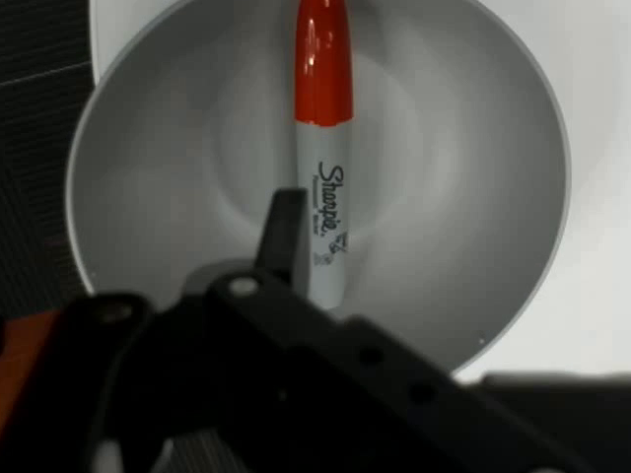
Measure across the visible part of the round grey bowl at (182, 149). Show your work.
Real size ≈ 16.3 cm
Edge pixels: (92, 97), (566, 199)
Size in pixels = √((566 - 92)² + (199 - 97)²) = 485 px
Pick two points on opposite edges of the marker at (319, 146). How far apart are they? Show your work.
Real size ≈ 2.0 cm
Edge pixels: (296, 146), (349, 146)
Size in pixels = 349 - 296 = 53 px
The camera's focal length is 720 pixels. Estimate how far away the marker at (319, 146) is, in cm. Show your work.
Depth = focal length · real size / size in pixels = 720 · 2.0 / 53 = 27.2 cm
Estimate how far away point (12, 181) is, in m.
1.055
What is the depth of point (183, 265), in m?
0.279
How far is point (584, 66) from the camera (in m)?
0.315
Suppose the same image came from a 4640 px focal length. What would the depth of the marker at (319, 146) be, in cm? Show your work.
Depth = focal length · real size / size in pixels = 4640 · 2.0 / 53 = 175.1 cm
